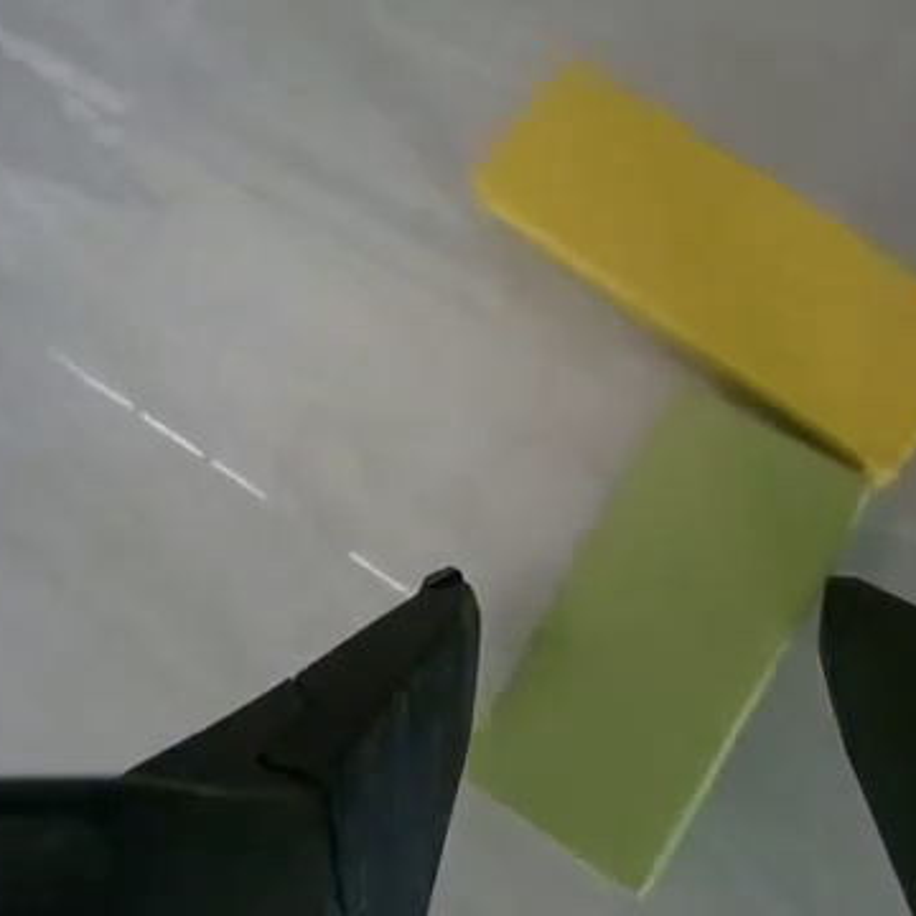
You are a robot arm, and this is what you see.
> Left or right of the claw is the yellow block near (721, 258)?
Right
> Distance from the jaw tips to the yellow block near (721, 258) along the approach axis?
About 3.1 cm
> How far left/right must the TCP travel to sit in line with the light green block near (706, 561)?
Right 0.8 cm
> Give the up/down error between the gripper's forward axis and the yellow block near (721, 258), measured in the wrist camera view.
Up 4.2 cm
